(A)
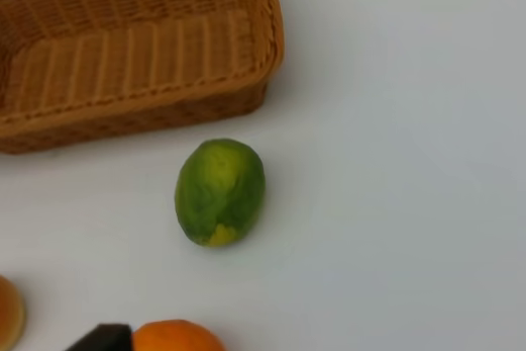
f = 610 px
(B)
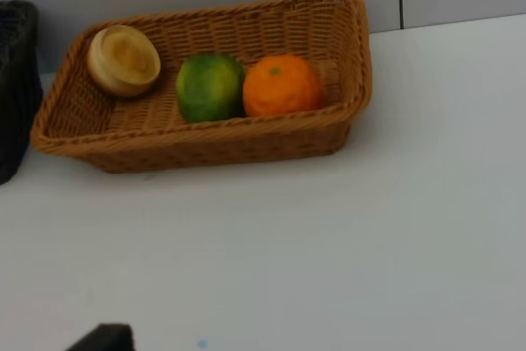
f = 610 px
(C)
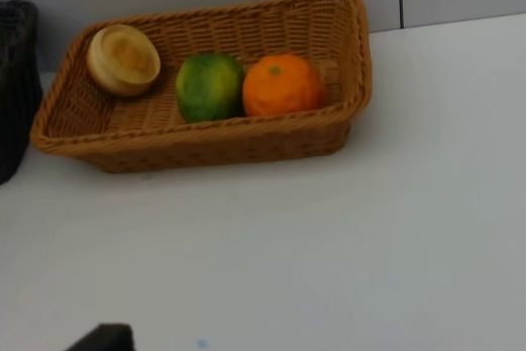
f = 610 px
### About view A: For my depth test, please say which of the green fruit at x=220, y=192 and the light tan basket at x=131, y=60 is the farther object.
My answer is the light tan basket.

